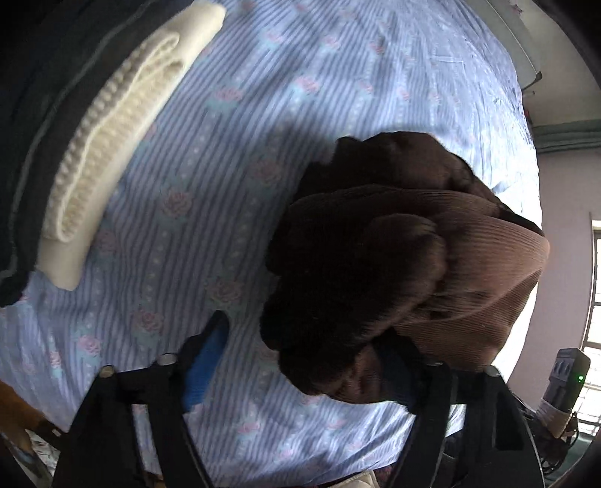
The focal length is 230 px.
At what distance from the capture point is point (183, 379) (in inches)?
2.56

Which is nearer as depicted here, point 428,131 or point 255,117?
point 255,117

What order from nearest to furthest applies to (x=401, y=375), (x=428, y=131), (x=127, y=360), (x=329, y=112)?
1. (x=401, y=375)
2. (x=127, y=360)
3. (x=329, y=112)
4. (x=428, y=131)

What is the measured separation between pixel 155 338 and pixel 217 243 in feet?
0.281

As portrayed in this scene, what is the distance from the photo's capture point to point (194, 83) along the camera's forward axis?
0.413ft

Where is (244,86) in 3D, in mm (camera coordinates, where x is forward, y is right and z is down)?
(139, -40, -133)

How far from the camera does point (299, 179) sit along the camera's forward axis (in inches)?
6.35

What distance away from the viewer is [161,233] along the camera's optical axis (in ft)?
0.437

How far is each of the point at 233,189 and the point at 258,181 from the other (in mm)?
18

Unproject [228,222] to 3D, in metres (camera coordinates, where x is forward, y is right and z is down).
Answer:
(0.147, -0.045, -0.024)

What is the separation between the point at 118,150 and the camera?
0.107 meters

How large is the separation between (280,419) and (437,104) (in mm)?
425

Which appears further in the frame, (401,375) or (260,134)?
(260,134)

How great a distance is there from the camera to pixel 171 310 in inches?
5.53

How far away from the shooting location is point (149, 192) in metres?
0.127

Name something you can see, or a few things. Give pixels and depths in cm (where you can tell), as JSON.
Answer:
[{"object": "window", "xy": [595, 285]}, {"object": "striped rose sheet", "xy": [195, 210], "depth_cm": 13.9}]

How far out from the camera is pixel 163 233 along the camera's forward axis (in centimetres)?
13.4

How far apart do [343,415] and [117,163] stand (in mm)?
320
